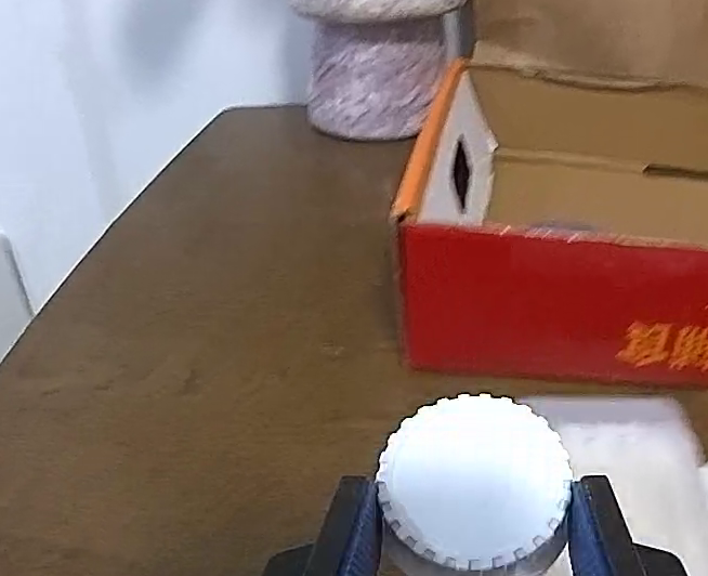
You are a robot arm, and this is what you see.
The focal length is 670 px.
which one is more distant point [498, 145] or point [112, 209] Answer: Point [112, 209]
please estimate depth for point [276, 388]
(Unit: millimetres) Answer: 271 millimetres
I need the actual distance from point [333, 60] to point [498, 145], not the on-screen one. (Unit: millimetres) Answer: 134 millimetres
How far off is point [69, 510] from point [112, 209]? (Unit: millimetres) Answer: 530 millimetres
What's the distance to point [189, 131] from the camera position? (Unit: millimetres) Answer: 628 millimetres
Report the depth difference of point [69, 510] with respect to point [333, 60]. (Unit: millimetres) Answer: -237 millimetres
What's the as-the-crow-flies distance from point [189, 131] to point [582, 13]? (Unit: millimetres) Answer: 378 millimetres
